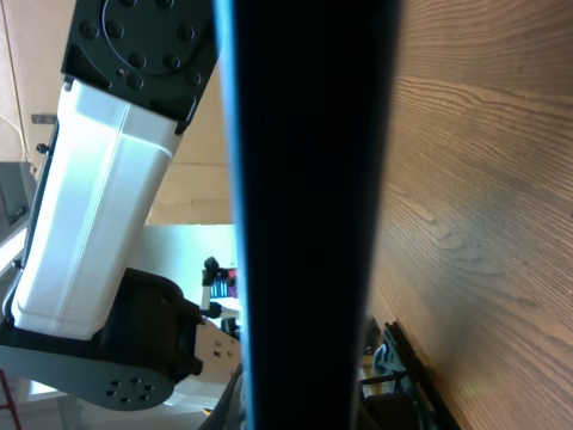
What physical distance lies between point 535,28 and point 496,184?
13.5cm

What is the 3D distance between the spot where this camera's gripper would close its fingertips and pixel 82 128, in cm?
15.5

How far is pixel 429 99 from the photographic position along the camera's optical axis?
0.481 metres

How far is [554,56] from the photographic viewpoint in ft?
0.936

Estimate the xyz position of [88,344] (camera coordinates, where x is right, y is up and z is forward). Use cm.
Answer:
(-13.6, -8.9, 27.2)

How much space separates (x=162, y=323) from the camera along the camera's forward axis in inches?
12.32

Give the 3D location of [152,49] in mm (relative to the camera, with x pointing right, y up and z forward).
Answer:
(-56, 69, 163)

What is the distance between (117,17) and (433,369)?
1.646 feet

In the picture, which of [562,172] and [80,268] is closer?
[80,268]

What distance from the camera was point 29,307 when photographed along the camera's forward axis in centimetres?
25.1

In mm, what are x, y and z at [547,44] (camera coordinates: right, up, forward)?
(204, 133, 292)

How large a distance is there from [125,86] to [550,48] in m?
0.307

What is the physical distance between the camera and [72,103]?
0.179m

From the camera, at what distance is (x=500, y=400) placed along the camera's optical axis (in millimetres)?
359

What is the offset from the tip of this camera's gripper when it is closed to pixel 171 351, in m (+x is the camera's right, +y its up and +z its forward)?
(-0.092, -0.071, 0.206)

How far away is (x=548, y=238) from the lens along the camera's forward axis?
0.297m

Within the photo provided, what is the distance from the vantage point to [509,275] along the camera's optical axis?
34.2cm

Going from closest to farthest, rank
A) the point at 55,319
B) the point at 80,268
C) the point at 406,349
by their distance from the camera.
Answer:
1. the point at 80,268
2. the point at 55,319
3. the point at 406,349

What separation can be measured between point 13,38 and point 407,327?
2.975ft

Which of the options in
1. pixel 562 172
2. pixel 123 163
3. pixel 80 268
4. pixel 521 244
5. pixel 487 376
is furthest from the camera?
pixel 487 376

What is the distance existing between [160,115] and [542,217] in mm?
295

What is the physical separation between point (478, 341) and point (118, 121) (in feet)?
1.274

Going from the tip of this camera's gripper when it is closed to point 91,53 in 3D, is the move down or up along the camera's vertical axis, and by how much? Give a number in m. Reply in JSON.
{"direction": "up", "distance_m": 0.103}

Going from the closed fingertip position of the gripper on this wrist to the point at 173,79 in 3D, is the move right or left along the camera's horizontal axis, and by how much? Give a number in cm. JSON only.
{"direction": "left", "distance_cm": 5.4}

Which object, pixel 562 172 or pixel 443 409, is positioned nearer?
pixel 562 172

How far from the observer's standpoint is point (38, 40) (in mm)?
783

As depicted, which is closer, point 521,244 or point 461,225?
point 521,244
